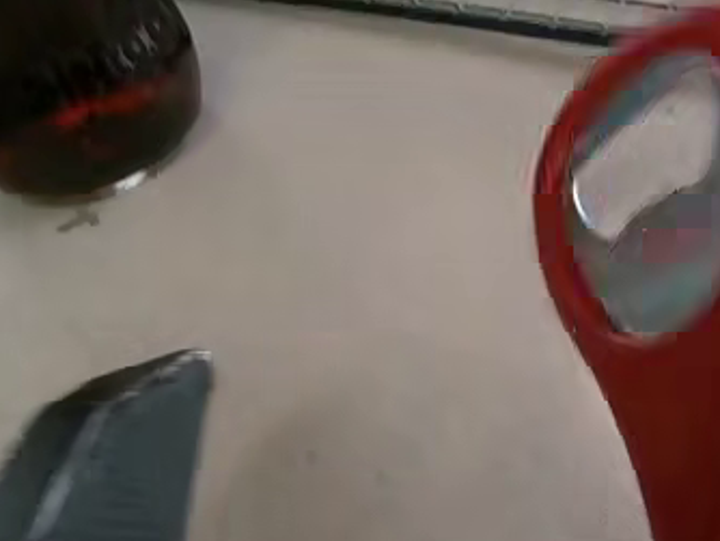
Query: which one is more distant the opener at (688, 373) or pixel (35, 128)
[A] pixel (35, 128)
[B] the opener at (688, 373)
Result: [A]
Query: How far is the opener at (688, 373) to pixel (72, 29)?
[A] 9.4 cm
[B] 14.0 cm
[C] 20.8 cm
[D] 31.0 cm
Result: [B]
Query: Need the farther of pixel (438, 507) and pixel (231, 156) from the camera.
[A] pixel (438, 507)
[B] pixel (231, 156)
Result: [B]
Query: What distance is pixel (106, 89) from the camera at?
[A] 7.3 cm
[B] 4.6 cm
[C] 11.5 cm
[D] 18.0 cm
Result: [D]
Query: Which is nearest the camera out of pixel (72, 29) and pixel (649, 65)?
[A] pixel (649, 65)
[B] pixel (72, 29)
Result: [A]
